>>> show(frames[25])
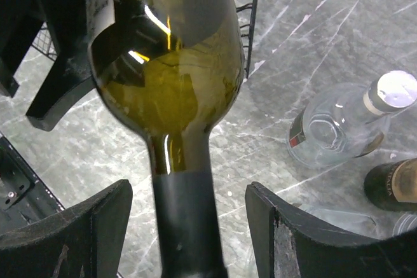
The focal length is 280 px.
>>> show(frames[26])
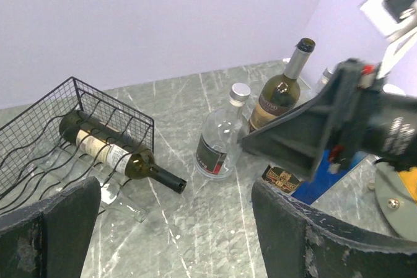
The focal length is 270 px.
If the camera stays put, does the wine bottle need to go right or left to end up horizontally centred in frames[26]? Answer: Left
